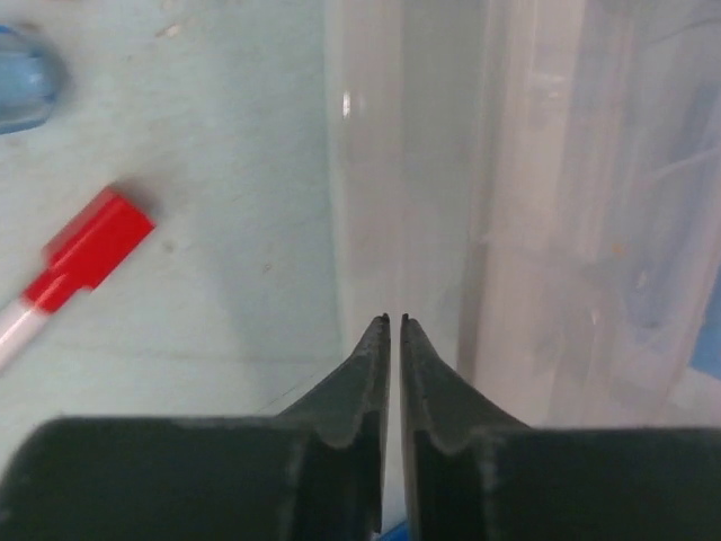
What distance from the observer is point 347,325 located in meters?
0.202

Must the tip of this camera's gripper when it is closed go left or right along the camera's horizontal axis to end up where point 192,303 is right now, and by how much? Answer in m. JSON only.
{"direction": "left", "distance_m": 0.064}

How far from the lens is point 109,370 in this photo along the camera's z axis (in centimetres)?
15.1

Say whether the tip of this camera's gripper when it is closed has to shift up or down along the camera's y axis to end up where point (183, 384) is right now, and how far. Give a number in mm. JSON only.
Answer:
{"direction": "down", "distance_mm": 21}

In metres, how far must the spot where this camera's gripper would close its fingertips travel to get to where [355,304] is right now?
0.052

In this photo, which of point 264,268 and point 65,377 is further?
point 264,268

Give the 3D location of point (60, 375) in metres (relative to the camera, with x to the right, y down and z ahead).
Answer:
(-0.084, 0.030, 0.143)

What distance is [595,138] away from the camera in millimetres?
230

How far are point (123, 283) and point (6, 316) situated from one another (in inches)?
1.09

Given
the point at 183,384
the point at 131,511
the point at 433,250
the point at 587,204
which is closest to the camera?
the point at 131,511

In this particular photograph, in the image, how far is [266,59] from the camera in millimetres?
144

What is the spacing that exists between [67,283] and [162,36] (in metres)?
0.067

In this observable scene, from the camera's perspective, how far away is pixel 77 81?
0.121 meters

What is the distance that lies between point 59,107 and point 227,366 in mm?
94

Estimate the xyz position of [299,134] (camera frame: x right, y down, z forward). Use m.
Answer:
(-0.019, -0.044, 0.159)

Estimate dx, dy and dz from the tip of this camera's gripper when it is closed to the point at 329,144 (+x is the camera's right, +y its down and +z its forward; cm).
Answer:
(-2.1, -6.0, 1.7)

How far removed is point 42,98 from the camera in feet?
0.377

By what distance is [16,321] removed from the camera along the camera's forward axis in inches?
4.96

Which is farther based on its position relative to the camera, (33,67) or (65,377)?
(65,377)

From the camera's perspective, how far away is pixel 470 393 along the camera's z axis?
0.287ft

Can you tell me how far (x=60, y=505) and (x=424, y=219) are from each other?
0.183 m

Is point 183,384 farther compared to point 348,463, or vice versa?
point 183,384

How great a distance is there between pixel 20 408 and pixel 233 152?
9.2 cm

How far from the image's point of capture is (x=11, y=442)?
0.142 m

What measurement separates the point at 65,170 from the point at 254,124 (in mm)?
51

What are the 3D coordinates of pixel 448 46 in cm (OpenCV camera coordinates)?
(3.4, -8.5, 18.1)

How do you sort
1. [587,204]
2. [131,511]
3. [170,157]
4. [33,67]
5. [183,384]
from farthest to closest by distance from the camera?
1. [587,204]
2. [183,384]
3. [170,157]
4. [33,67]
5. [131,511]
